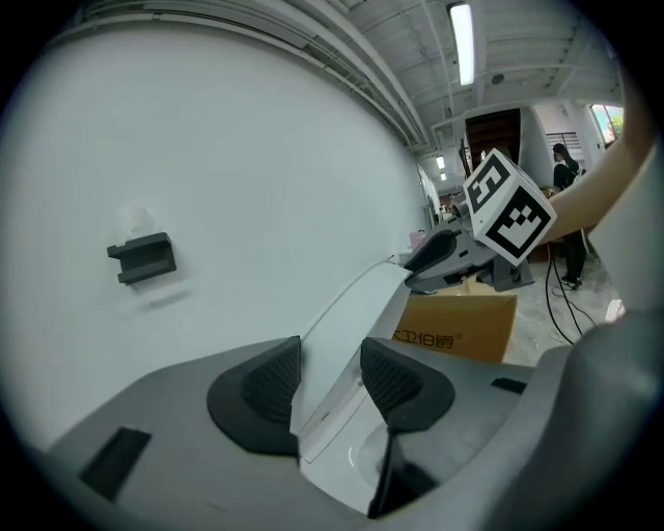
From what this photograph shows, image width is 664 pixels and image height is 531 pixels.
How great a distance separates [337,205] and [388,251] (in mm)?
746

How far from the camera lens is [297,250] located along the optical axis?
2.277ft

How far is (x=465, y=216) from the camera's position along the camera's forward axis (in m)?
0.14

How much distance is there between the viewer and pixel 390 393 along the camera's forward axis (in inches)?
2.49

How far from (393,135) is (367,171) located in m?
1.94

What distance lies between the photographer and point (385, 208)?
145.7 centimetres

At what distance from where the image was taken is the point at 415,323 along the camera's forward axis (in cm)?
67.0

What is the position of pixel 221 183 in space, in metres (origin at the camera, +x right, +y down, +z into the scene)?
(-0.390, -0.290, 0.464)

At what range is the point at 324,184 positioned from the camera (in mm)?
848

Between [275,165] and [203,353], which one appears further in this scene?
[275,165]

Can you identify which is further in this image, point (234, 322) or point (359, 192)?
point (359, 192)

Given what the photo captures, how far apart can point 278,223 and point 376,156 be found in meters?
1.48

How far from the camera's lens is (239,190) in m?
0.51

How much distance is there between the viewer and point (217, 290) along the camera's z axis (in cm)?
45.0

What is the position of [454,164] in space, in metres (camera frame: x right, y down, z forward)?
(3.955, -3.103, 3.628)

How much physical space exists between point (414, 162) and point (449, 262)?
4.46 meters

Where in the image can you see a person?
[565,171]

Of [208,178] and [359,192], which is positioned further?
[359,192]
